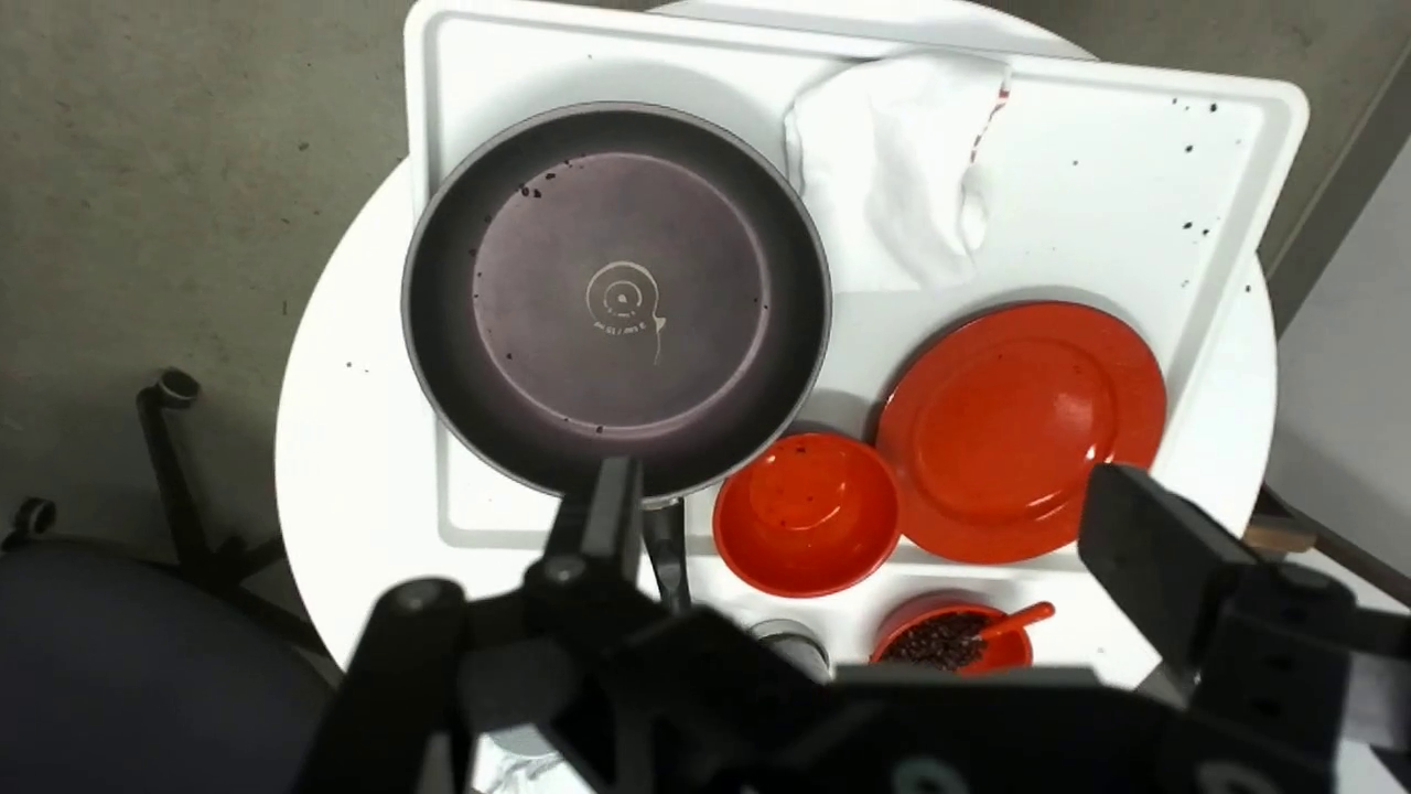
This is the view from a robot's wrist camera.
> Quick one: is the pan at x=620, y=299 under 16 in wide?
Yes.
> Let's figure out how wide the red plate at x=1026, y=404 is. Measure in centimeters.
Approx. 23.2 cm.
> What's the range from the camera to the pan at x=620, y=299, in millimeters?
Approx. 641 mm.
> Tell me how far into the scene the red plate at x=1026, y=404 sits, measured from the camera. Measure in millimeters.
Approx. 705 mm.
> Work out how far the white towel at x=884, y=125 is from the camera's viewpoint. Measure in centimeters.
Approx. 59.8 cm.
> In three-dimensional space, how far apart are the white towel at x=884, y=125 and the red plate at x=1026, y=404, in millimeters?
Approx. 276 mm.
